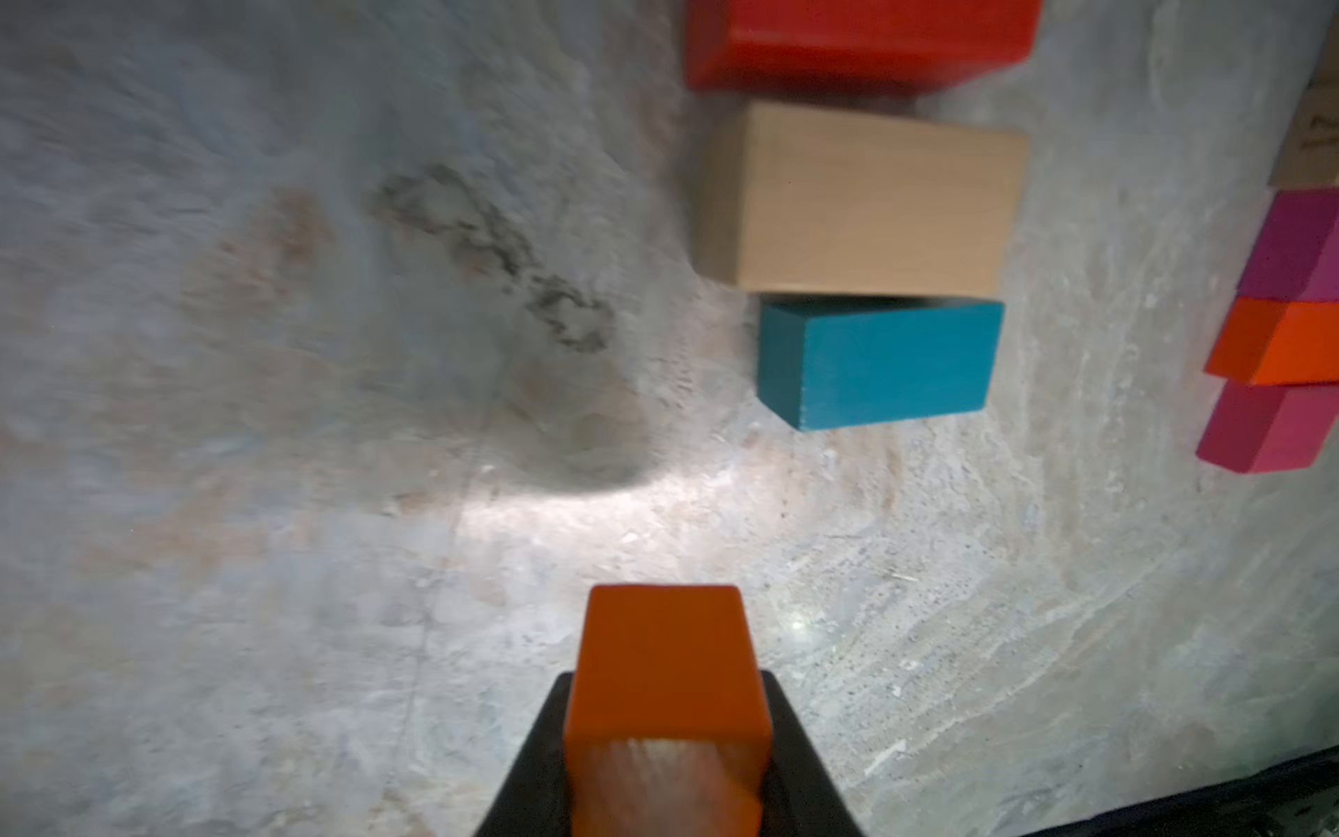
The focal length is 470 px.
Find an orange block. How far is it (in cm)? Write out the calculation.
Position in the image: (667, 734)
Opposite edges: (568, 711), (768, 711)
Apparent size = 768 - 568 = 200 px
Physical size: about 3.0 cm
Depth = focal length * physical size / apparent size = 470 * 3.0 / 200 = 7.0 cm
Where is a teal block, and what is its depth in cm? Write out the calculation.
Position in the image: (858, 361)
Opposite edges: (759, 363), (994, 363)
Apparent size = 994 - 759 = 235 px
Physical size: about 5.6 cm
Depth = focal length * physical size / apparent size = 470 * 5.6 / 235 = 11.2 cm
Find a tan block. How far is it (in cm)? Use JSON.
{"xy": [844, 201], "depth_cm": 9.1}
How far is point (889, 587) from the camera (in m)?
0.166
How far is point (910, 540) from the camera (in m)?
0.160
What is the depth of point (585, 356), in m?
0.118
